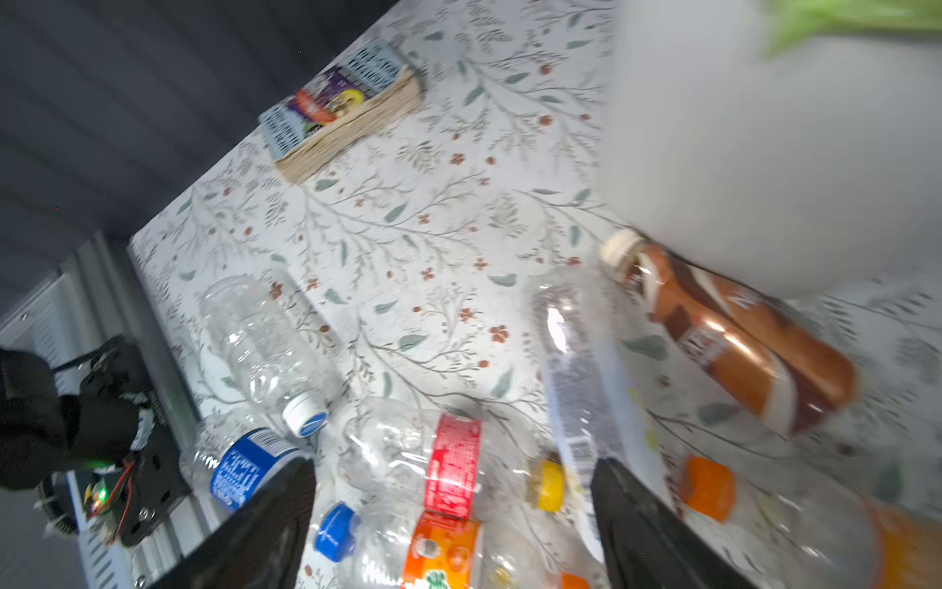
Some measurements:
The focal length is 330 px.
Q1. How far ahead of your fingertips is the white cap located at [305, 418], counting only the way the gripper faces?
a. 13.5 cm
b. 57.9 cm
c. 119.8 cm
d. 28.0 cm
A1. a. 13.5 cm

Q2. Looking down from my wrist, is the white cap located at [305, 418] off to my left?
a. Yes
b. No
A2. a. Yes

